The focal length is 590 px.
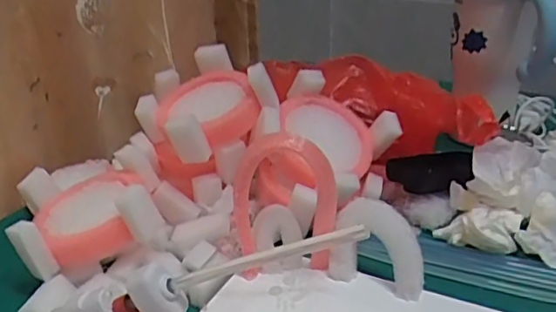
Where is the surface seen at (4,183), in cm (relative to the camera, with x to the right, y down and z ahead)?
(-28.4, 2.9, 61.1)

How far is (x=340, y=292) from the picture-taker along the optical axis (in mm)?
472

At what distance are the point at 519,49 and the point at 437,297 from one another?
1.158 ft

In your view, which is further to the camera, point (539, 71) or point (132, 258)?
point (539, 71)

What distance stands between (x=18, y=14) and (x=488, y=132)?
1.539 feet

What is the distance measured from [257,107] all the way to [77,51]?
13.15 inches

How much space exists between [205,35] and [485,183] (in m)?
0.440

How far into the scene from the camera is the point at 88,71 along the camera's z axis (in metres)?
0.771

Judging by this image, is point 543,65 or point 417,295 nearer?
point 417,295

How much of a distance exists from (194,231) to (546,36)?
0.452 meters

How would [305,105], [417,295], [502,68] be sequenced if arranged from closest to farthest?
[417,295], [305,105], [502,68]

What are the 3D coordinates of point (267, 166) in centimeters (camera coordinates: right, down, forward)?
(-0.9, 1.0, 54.9)

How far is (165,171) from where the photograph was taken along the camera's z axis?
1.853 feet

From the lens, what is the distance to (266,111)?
0.522m

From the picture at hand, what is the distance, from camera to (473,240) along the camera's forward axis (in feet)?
1.707

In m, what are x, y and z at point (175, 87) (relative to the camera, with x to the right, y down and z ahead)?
(-0.102, -0.068, 0.584)

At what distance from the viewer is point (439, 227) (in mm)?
543

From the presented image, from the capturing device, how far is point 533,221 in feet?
1.653

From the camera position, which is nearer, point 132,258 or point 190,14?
point 132,258

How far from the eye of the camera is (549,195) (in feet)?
1.783

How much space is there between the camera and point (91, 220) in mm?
490

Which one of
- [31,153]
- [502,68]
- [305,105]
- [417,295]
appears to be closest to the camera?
[417,295]

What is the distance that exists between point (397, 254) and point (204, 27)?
0.474 m
